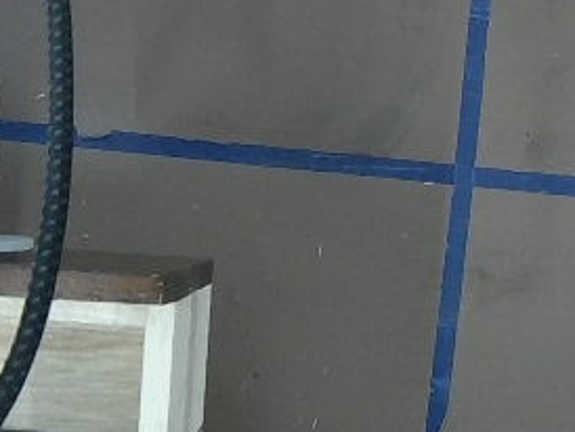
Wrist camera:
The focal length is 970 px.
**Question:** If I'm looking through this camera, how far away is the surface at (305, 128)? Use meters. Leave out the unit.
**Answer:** 0.475

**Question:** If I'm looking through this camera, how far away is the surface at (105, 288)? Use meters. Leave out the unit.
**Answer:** 0.321

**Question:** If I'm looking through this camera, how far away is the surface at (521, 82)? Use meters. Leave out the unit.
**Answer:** 0.462

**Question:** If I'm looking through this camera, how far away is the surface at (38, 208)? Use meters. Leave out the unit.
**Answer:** 0.493

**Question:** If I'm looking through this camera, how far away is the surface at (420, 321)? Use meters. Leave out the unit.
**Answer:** 0.476

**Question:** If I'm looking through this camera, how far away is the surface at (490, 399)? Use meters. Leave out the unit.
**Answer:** 0.475

